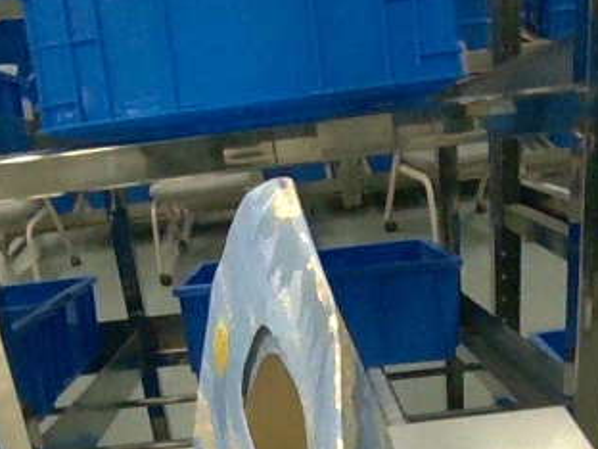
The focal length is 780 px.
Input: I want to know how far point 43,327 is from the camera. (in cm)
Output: 118.2 centimeters, roughly.
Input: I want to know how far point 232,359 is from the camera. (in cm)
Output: 16.4 centimeters, roughly.
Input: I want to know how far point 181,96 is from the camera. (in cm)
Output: 74.9 centimeters, roughly.
